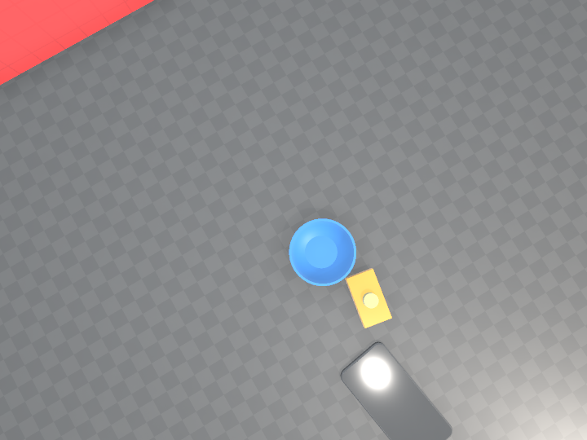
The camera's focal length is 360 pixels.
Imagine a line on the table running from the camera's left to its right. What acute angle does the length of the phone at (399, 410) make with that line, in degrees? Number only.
50
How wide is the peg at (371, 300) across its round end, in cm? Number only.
2
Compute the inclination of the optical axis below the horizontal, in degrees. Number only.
85
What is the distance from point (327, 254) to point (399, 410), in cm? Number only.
22
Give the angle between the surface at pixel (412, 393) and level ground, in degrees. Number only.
0
